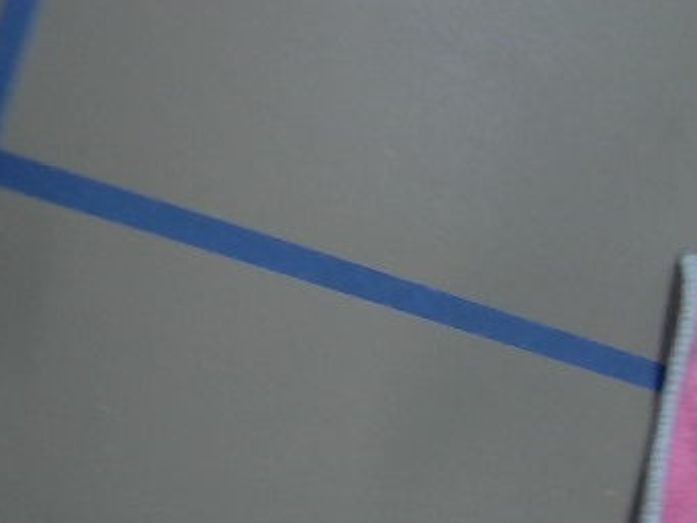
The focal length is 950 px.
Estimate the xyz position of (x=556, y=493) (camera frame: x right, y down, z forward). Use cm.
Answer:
(7.0, 7.8, 32.3)

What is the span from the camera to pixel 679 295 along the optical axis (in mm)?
350

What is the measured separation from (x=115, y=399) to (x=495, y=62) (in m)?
0.167

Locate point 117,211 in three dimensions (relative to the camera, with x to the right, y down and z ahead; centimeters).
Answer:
(-6.6, -1.5, 26.9)

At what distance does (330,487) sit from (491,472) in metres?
0.058

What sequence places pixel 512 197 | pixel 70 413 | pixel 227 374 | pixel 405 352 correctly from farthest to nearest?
pixel 512 197 > pixel 405 352 > pixel 227 374 > pixel 70 413

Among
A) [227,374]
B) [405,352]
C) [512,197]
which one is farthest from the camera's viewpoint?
[512,197]

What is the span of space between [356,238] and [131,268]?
7.2cm

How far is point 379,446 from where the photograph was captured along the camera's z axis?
29.7cm

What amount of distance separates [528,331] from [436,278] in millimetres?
38

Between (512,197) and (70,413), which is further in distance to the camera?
(512,197)

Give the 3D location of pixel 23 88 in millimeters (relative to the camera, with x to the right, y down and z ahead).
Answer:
(-91, -48, 262)

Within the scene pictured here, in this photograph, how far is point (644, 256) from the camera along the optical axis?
345 millimetres

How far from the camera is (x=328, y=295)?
0.294m

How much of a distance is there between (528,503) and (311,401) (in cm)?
8.6

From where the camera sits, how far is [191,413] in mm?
273

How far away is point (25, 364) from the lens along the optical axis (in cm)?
25.5

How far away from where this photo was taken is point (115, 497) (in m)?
0.262

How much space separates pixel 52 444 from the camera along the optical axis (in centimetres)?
25.6

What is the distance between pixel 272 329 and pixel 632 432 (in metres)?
0.137

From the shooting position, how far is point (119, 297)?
26.8 centimetres

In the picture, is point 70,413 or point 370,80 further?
point 370,80

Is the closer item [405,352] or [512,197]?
[405,352]
